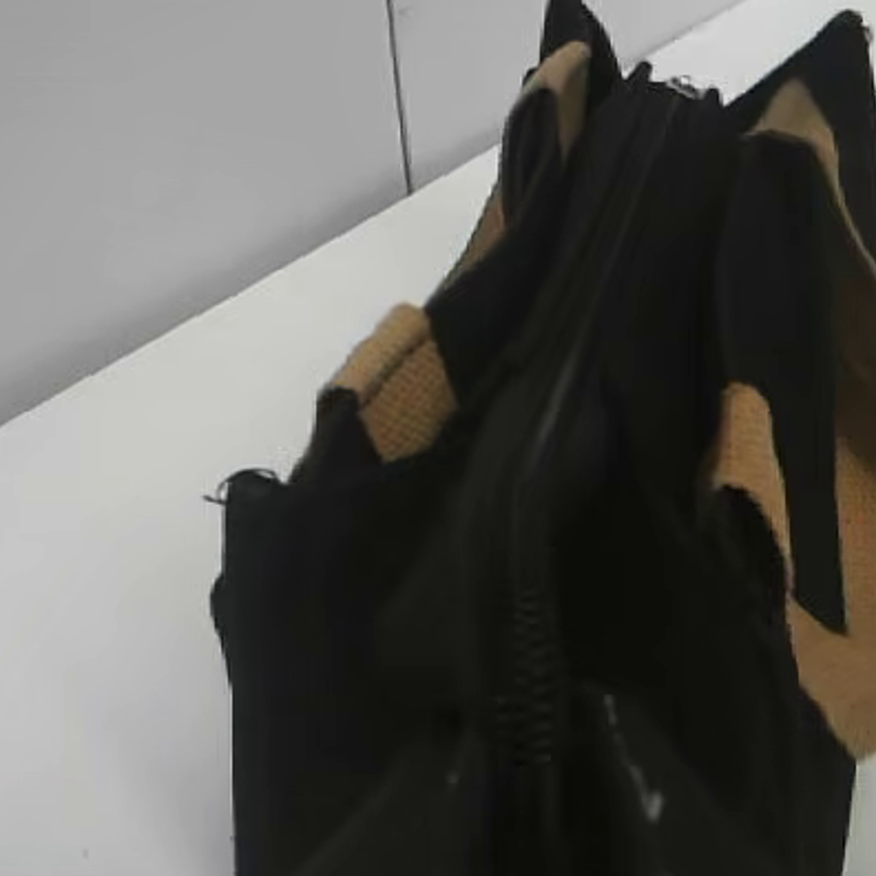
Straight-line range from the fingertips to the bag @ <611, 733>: 0.8 in.
